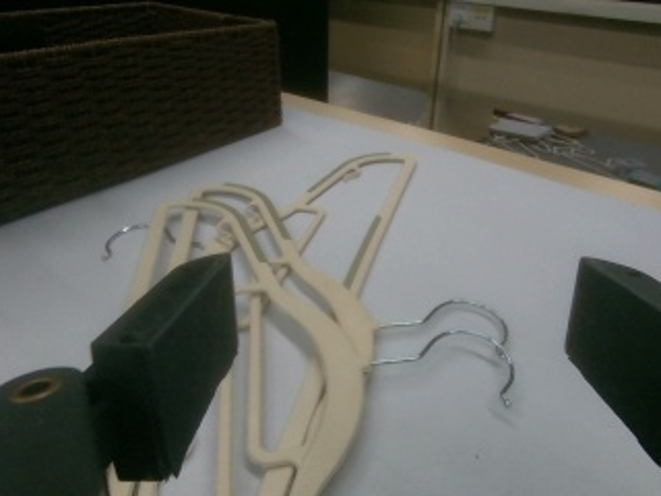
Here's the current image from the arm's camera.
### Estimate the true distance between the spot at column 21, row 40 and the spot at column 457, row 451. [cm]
66.5 cm

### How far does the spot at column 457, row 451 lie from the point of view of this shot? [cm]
20.7 cm

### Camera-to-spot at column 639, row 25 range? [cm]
128.5 cm

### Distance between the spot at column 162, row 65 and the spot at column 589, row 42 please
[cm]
147.1 cm

